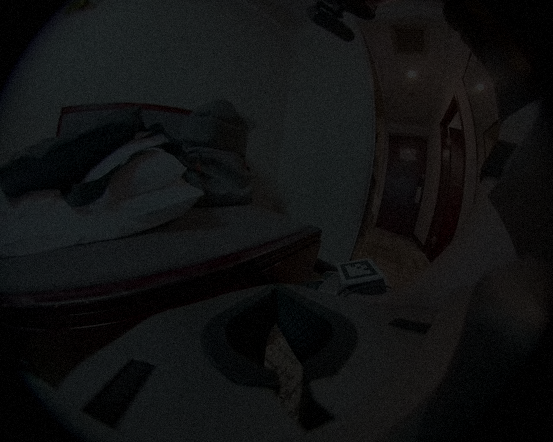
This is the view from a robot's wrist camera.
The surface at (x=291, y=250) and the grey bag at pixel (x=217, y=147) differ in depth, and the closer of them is the surface at (x=291, y=250).
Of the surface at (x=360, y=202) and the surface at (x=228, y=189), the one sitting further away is the surface at (x=360, y=202).
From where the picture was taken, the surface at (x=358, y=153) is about 61 cm away.
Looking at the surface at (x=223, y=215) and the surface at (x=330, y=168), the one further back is the surface at (x=330, y=168).
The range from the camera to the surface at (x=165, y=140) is 30 cm.
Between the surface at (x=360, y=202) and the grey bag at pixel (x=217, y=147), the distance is 74 cm.
